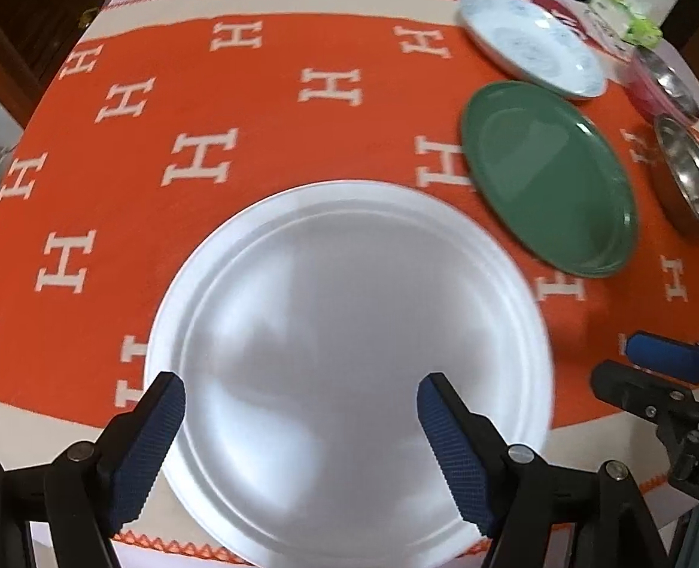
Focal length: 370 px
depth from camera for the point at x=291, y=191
0.207 meters
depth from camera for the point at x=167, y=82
0.247 meters
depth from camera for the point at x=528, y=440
0.181 meters
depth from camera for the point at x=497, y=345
0.206 meters
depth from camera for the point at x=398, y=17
0.303 meters
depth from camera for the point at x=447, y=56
0.290 meters
